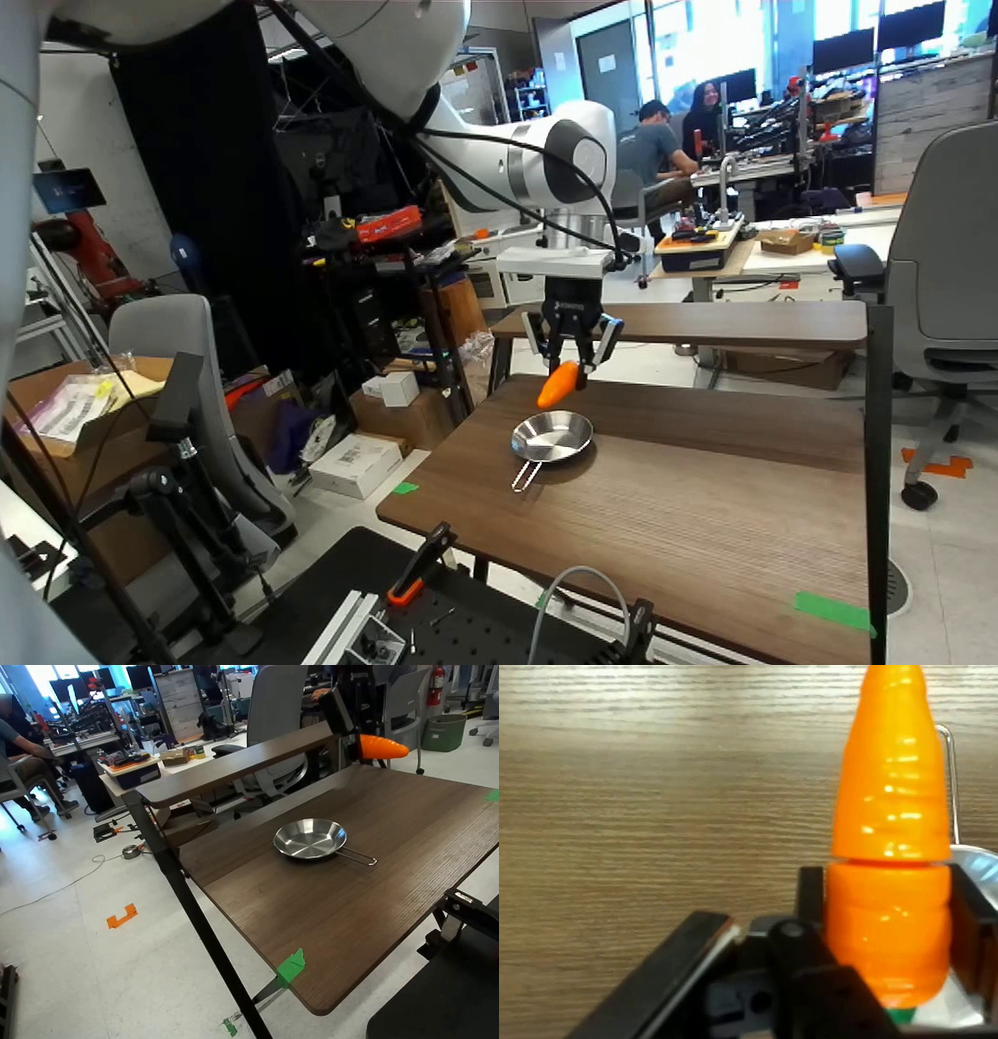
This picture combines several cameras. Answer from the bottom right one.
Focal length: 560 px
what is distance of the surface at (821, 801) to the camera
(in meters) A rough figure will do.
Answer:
0.33 m.
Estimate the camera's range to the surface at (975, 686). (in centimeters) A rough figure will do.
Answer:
33 cm.
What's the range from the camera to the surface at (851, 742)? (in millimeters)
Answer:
153 mm.
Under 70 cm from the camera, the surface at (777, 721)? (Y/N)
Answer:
Y.
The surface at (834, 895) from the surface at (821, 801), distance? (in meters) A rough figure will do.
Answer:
0.19 m.
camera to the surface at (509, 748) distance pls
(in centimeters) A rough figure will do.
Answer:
32 cm.
